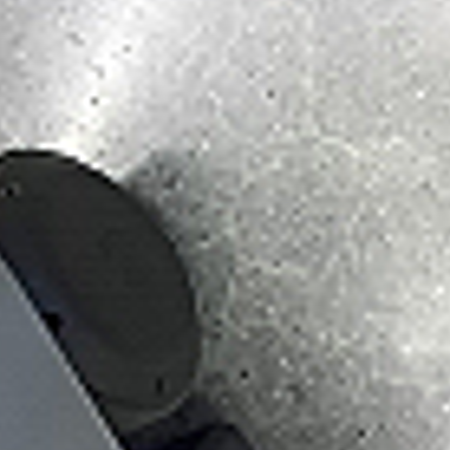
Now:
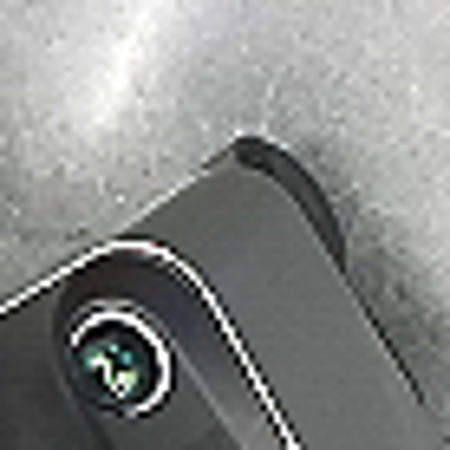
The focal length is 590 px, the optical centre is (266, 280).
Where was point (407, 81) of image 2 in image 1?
[302, 74]
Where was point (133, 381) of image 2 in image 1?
out of view
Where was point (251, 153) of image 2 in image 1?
[20, 176]
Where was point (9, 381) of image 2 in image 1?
out of view
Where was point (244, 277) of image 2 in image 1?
out of view
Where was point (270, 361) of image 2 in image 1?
out of view
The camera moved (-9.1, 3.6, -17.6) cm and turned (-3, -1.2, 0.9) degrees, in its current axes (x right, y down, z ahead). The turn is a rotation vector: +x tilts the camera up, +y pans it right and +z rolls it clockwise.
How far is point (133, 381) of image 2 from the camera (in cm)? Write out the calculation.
Match in image 1: out of view, so can't triangulate
Estimated depth ≈ 27.4 cm
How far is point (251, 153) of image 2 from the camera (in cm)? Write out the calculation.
Match in image 1: (20, 176)
Lens distortion: small
Without the rotation = (20, 176) rotated by (3, 1.2, -0.9) degrees = (30, 149)
Disparity in x = 30 - 251 = -221 px
Pixels from centre = 30 - 266 = -236 px
Depth = (focal length * move right - pixels from centre * move ahead) / disparity = (590 * (-9.1) - (-236) * (-17.6)) / (-221) = (-5369 - 4153.6) / (-221) = -9522.6 / (-221) = 43.1 cm
